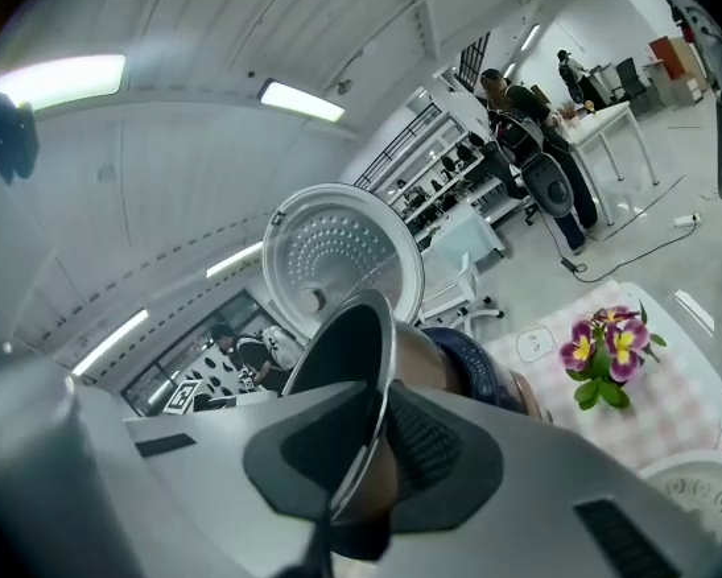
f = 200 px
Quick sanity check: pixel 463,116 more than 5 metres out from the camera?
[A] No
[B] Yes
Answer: [A] No
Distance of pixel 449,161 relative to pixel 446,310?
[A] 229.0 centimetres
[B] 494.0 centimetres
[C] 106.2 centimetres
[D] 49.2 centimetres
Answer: [A] 229.0 centimetres
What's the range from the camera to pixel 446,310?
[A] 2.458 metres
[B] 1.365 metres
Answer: [B] 1.365 metres
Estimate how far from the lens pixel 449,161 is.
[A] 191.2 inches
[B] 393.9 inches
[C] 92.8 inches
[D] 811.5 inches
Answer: [C] 92.8 inches
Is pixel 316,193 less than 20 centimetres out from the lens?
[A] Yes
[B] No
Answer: [B] No
